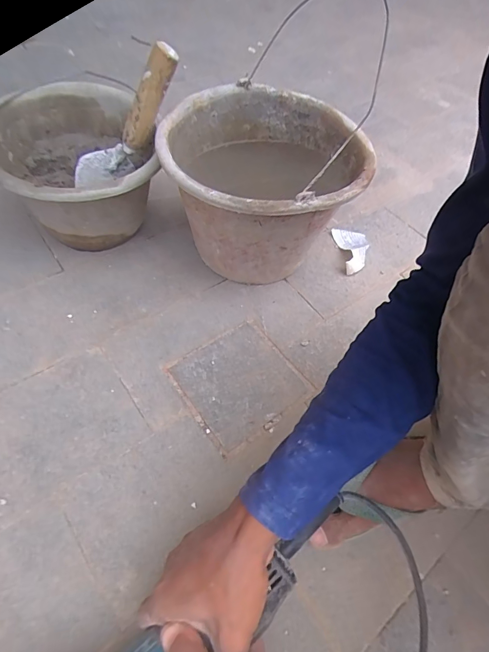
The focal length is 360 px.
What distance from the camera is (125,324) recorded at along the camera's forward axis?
525 mm

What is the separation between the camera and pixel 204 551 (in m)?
0.264

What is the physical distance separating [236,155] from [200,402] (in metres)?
0.408

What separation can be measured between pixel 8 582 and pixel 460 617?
0.454 metres

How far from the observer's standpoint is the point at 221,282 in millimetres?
597

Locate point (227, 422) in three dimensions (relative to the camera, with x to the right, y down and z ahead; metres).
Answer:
(-0.022, 0.123, 0.466)

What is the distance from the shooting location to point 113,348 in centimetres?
50.3

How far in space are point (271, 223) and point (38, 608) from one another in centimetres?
46.8

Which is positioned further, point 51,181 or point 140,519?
point 51,181

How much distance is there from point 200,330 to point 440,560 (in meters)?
0.403

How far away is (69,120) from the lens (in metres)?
0.577

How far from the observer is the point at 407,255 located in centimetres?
67.2

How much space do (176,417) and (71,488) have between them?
137 millimetres

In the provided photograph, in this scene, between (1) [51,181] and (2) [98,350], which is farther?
(1) [51,181]

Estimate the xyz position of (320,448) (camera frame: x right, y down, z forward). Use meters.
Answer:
(0.056, 0.091, 0.268)

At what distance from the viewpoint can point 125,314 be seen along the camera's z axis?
1.767 ft

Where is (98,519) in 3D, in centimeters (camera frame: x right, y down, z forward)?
(-15.6, 20.7, 39.0)

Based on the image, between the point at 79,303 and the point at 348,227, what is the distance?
503mm

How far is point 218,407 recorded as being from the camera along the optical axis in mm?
475

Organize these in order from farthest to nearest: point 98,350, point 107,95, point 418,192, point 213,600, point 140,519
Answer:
point 418,192 > point 107,95 > point 98,350 > point 140,519 > point 213,600

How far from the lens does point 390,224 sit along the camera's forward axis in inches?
28.51

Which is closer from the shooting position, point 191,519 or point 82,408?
point 191,519

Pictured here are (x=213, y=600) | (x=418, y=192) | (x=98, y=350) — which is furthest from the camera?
(x=418, y=192)
